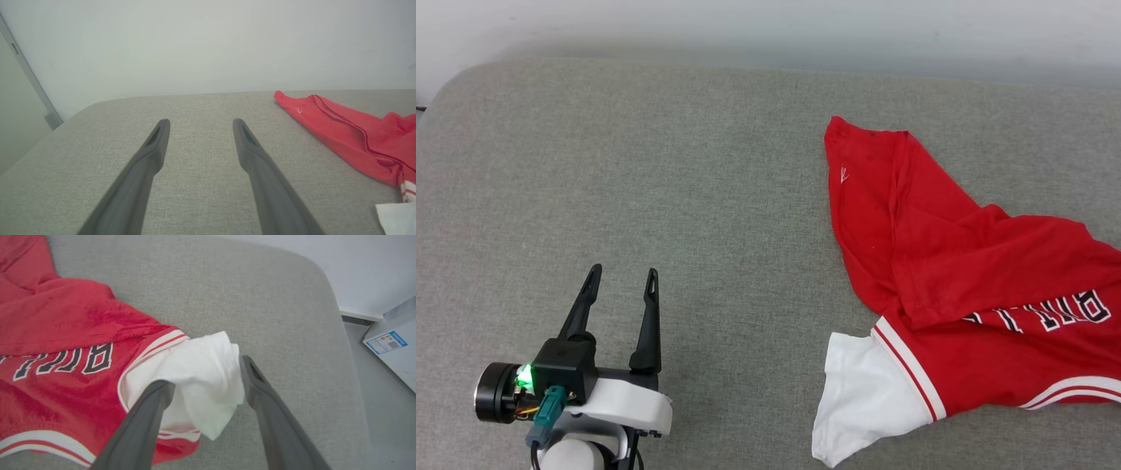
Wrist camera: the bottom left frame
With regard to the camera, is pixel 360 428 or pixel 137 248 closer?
pixel 360 428

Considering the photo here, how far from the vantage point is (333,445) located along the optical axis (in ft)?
0.560

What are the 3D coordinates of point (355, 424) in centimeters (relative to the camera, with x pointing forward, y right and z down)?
(18.2, 17.9, 8.9)

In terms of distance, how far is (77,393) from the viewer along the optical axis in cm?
14.6

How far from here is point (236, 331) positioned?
20.6cm

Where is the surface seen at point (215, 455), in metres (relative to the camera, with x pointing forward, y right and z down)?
(0.157, 0.008, 0.105)

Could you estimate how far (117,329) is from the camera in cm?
17.6

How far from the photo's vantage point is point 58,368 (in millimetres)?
151

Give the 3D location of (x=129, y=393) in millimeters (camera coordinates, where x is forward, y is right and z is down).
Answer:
(121, -60, 33)

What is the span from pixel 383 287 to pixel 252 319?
0.652 m

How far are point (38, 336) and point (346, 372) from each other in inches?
14.70

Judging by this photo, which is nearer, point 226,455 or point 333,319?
point 226,455

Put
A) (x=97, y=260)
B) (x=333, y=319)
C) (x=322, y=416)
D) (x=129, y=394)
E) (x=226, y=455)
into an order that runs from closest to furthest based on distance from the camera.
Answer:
(x=129, y=394) → (x=226, y=455) → (x=322, y=416) → (x=97, y=260) → (x=333, y=319)

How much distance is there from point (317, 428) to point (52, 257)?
0.412 m

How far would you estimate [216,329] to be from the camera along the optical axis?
0.203 metres

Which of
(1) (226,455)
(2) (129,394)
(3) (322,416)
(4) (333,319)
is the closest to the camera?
(2) (129,394)

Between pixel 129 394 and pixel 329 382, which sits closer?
pixel 129 394

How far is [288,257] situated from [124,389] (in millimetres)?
341

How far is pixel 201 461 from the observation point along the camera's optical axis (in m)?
0.154

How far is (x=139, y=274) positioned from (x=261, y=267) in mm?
191

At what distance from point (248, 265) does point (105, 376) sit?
0.837 feet

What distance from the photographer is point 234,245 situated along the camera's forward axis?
10.85 inches

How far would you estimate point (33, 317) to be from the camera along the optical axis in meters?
0.158
